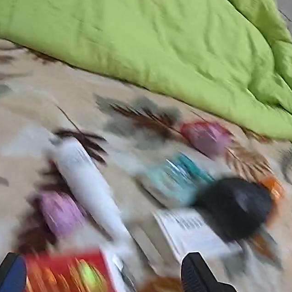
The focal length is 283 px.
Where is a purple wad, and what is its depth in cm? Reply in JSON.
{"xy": [61, 216], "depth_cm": 20.3}
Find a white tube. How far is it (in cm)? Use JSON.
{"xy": [89, 191], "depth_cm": 23.0}
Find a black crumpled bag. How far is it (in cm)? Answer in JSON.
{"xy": [235, 204], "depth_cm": 24.2}
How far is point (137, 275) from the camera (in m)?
0.213
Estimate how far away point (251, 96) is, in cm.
59.3
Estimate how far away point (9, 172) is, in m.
0.219
